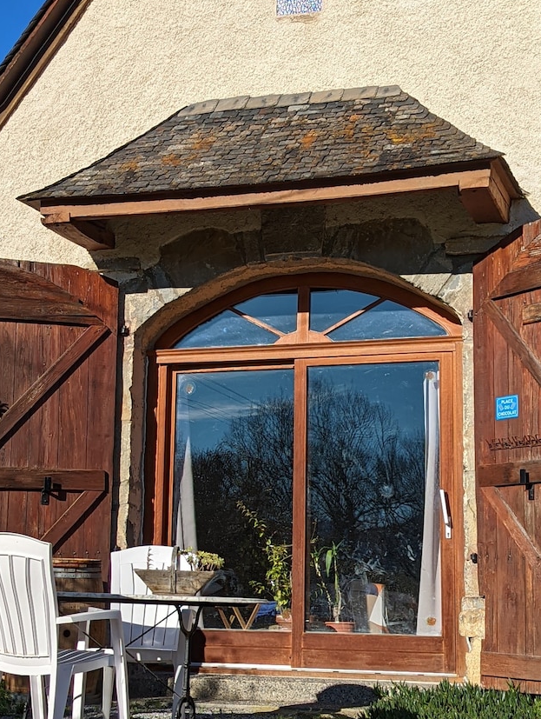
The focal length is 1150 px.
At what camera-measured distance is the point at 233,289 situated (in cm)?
833

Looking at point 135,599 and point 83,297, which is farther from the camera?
point 83,297

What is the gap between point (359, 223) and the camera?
7795 millimetres

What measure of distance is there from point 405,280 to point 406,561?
186cm

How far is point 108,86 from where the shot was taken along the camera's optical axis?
8583mm

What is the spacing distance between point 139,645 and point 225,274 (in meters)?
2.79

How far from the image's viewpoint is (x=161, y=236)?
26.8 ft

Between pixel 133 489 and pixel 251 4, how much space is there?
3613 mm

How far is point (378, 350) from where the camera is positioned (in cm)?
797

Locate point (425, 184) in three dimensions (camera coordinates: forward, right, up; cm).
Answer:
(701, 93, 105)

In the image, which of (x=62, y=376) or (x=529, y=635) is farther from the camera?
(x=62, y=376)

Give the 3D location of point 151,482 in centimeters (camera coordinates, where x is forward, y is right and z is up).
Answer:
(818, -85, -87)

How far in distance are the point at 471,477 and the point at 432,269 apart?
1393 millimetres

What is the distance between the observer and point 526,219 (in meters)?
7.53

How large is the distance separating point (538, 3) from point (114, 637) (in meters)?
5.04

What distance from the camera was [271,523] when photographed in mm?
7929

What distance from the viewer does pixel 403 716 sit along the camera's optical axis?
6152 mm

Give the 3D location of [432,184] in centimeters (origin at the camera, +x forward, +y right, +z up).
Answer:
(700, 97, 105)

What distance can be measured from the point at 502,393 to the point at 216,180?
2.24 m

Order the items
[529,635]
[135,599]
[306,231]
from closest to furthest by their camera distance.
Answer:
1. [135,599]
2. [529,635]
3. [306,231]

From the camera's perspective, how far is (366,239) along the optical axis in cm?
779

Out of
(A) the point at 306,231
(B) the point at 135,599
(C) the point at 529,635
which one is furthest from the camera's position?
(A) the point at 306,231

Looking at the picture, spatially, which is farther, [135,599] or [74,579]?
[74,579]
